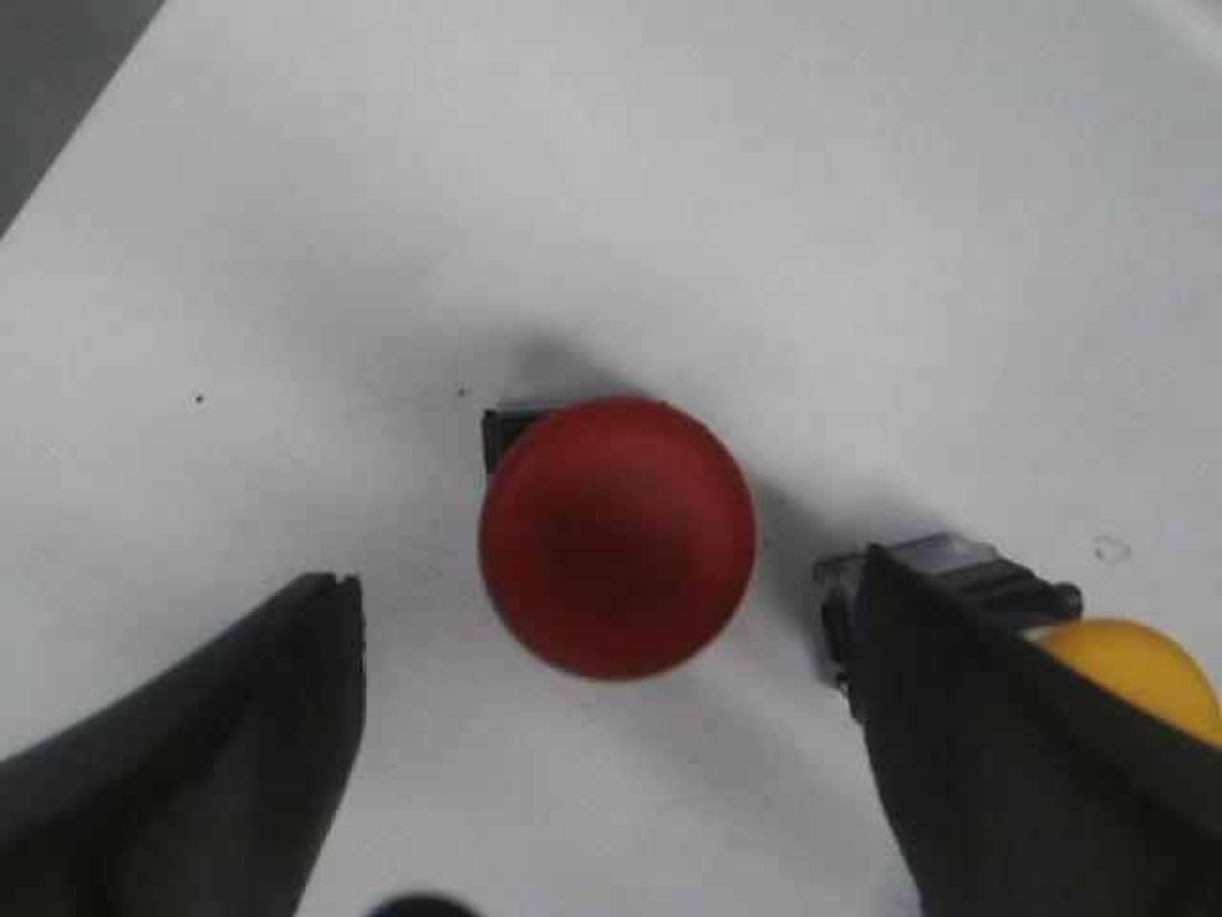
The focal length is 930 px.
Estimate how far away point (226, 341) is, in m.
0.192
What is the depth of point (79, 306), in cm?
18.8
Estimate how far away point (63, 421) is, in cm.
18.8
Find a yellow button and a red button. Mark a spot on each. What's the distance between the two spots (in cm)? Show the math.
Yellow button: pixel (1146, 679), depth ≈ 13.8 cm
Red button: pixel (613, 533), depth ≈ 12.7 cm
Gap in the image plane ≈ 8.1 cm
Depth gap = 13.8 − 12.7 = 1.1 cm
Straight-line distance = √(gap in the image plane² + depth gap²) = √(8.1² + 1.1²) = 8.2 cm
